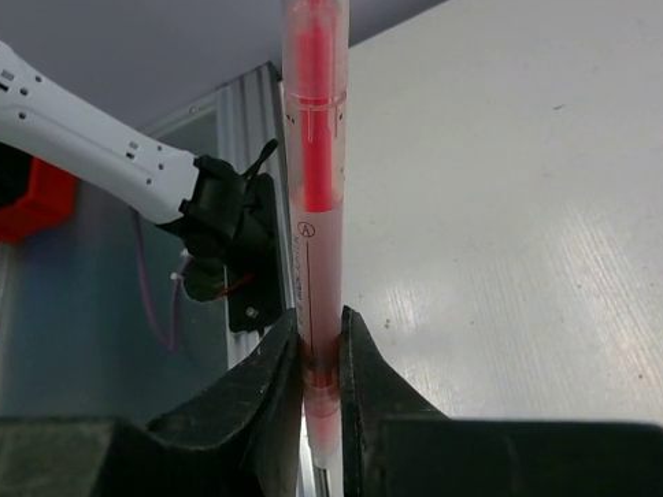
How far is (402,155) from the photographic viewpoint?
0.614 metres

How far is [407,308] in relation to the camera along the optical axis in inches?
20.94

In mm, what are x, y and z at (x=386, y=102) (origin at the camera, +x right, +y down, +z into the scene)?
(68, -178, 657)

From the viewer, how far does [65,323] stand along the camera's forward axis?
2.464 feet

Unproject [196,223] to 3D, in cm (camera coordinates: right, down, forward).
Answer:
(-12.8, -2.3, 51.3)

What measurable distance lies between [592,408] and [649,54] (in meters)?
0.357

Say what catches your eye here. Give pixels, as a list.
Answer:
- thin clear-barrelled red-pink pen (311, 93)

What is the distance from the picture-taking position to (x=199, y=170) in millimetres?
519

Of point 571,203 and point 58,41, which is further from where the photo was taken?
point 58,41

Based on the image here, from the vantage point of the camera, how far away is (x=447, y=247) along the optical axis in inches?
21.28

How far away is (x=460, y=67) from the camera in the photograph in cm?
62.7

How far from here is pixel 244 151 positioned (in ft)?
2.384

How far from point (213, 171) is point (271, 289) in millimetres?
150

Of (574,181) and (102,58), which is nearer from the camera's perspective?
(574,181)

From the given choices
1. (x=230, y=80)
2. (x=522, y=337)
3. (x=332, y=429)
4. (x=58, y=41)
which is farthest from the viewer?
(x=230, y=80)

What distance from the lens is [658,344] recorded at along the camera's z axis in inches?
16.61

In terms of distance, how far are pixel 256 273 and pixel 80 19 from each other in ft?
1.314

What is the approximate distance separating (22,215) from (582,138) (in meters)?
0.770
